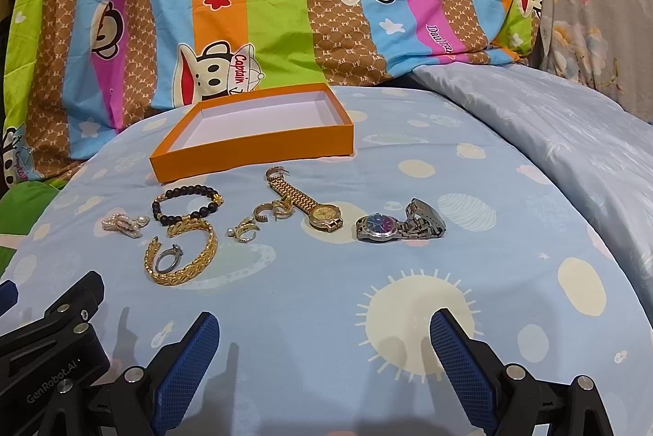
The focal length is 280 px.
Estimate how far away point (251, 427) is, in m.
0.104
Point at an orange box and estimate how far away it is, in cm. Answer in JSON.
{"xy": [297, 121], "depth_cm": 34.7}
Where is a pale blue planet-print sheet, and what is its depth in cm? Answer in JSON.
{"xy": [325, 410], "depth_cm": 11.0}
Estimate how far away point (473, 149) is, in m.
0.280
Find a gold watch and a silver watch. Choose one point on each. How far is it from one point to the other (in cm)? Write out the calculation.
Gold watch: at (325, 217), depth ≈ 19.6 cm
Silver watch: at (423, 223), depth ≈ 17.6 cm
Difference across the image ≈ 6.4 cm
Depth difference = 19.6 − 17.6 = 2.0 cm
Total distance = √(difference across the image² + depth difference²) = √(6.4² + 2.0²) = 6.7 cm
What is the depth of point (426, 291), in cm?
15.3
